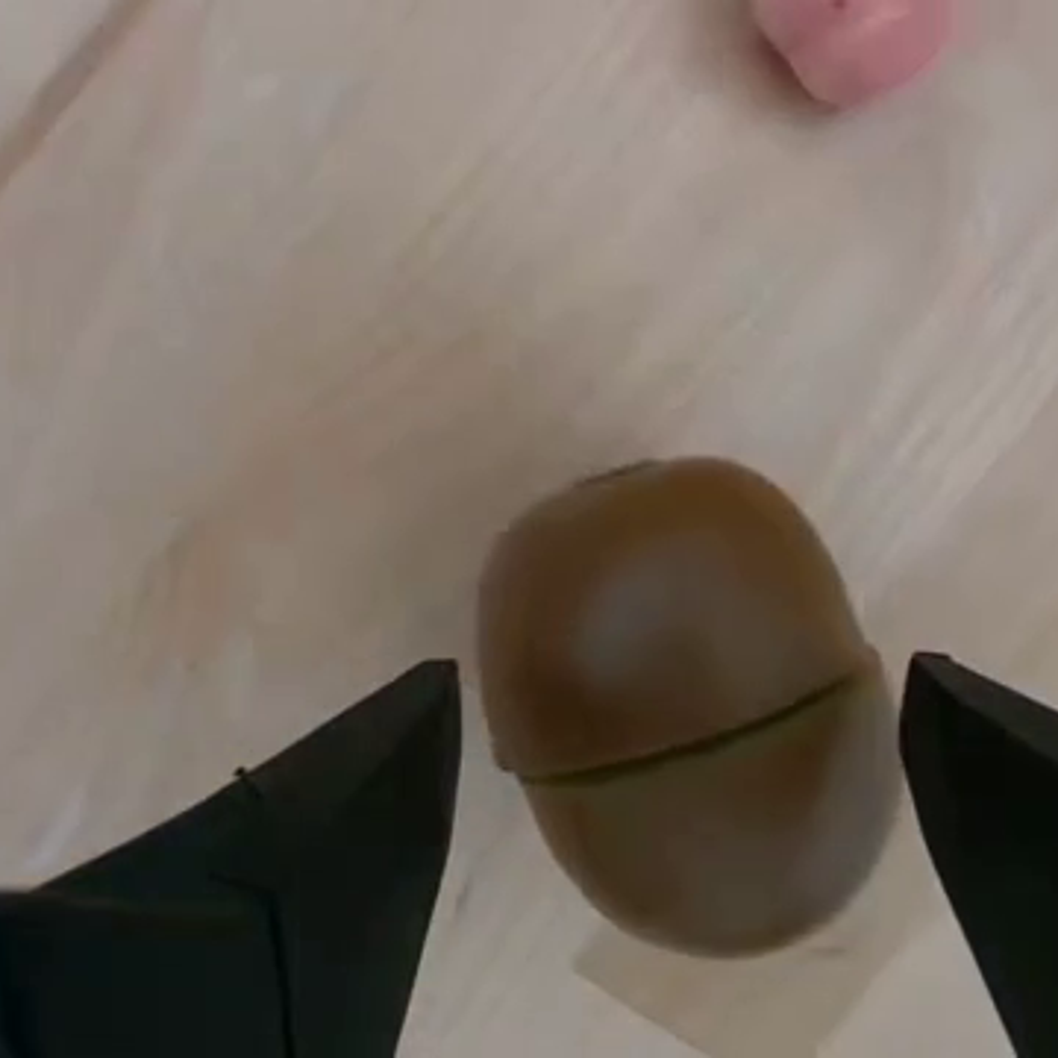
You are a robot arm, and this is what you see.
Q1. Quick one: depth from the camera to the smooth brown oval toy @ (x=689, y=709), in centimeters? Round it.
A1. about 11 centimeters

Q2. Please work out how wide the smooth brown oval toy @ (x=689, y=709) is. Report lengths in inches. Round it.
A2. about 2 inches

